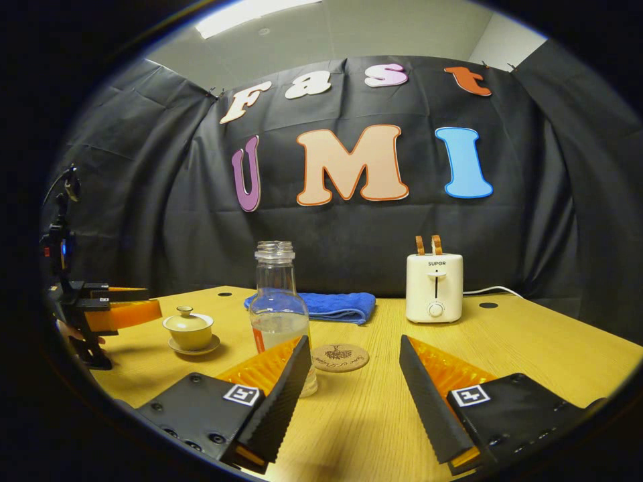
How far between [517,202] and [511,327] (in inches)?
18.21

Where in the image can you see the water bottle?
(276, 314)

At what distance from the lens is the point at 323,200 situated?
0.72m

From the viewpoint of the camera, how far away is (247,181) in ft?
2.79

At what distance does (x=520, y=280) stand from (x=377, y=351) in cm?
55.9

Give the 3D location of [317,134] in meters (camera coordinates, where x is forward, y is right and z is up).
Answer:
(0.742, -0.035, 0.469)

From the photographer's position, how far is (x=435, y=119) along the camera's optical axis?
56.2 cm

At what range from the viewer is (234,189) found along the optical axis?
2.917 ft

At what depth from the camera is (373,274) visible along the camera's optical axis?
0.66 metres

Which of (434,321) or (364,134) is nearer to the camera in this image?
(434,321)

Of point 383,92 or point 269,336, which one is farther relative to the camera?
point 383,92

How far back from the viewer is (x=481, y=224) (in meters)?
0.51

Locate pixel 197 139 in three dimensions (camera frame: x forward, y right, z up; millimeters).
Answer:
(1059, -838, 731)

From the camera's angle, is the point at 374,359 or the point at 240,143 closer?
the point at 374,359

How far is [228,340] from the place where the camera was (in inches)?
13.16

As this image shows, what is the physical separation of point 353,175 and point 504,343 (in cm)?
67.4

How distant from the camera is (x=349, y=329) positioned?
404mm

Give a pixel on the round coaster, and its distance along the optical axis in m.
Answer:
(340,357), 0.276 m

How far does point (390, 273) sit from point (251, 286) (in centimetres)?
57.7
